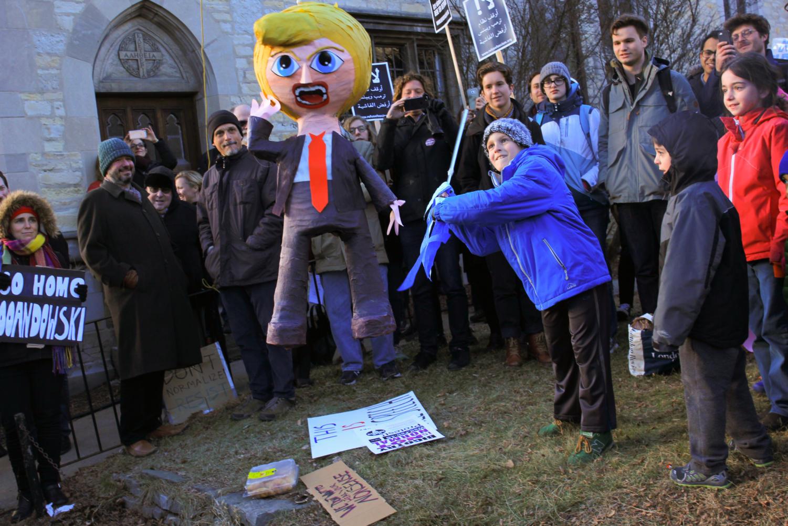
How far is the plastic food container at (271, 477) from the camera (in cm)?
370.5
